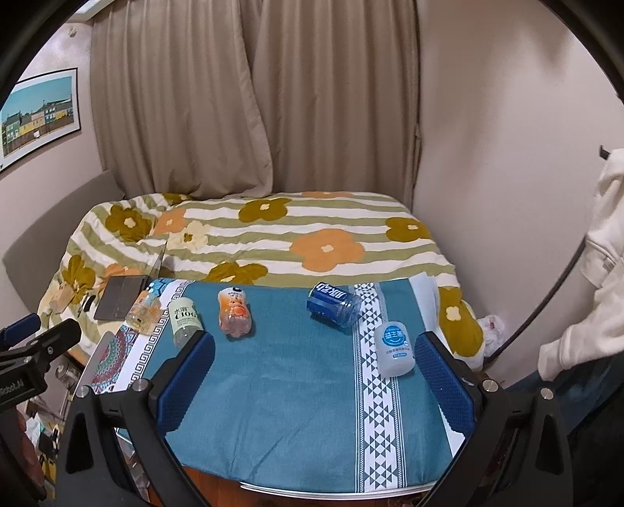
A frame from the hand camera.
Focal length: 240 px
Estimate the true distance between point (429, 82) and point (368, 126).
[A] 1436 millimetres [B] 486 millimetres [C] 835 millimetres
B
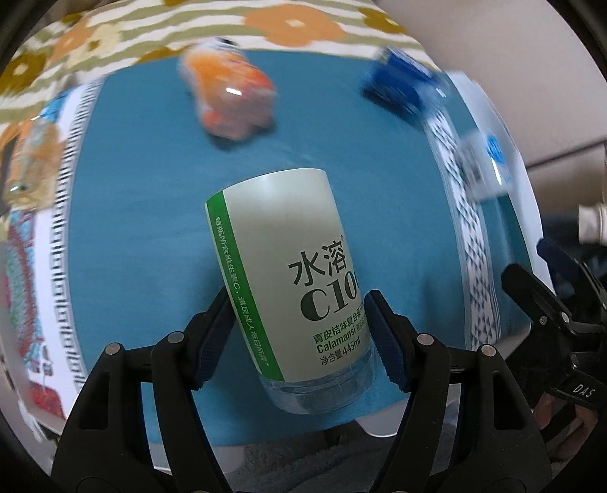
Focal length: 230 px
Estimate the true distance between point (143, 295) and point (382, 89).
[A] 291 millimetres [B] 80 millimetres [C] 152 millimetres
A
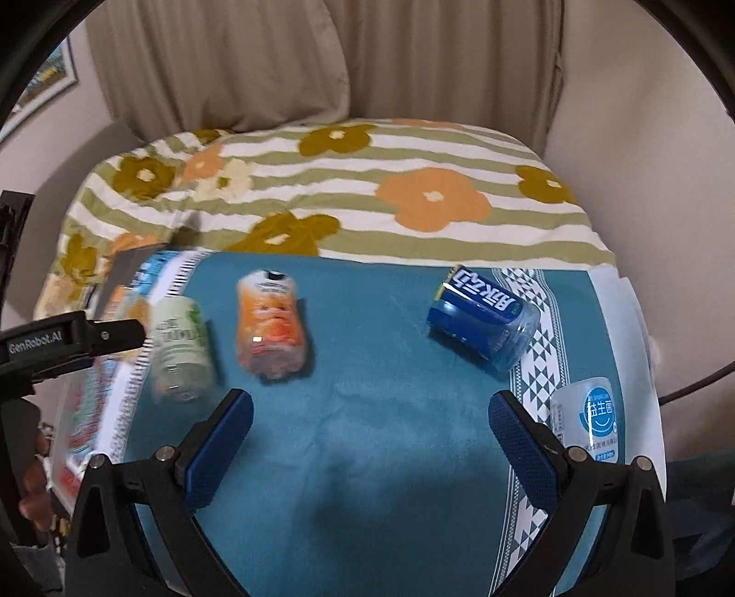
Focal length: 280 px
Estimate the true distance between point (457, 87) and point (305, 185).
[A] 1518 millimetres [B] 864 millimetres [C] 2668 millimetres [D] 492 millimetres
B
